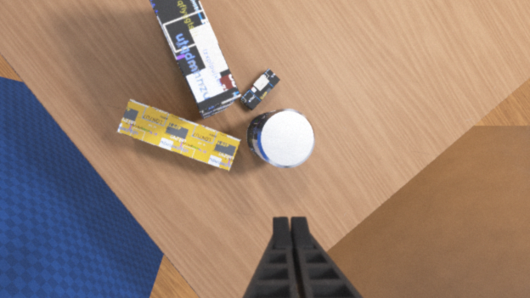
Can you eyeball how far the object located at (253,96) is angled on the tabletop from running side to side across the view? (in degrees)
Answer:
~48 degrees
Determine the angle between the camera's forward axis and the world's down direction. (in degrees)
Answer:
~12 degrees
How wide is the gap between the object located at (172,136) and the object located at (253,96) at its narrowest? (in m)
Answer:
~0.05 m
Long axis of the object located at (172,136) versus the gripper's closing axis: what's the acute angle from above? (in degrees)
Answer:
~22 degrees
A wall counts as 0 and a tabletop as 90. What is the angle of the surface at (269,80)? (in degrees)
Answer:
~90 degrees
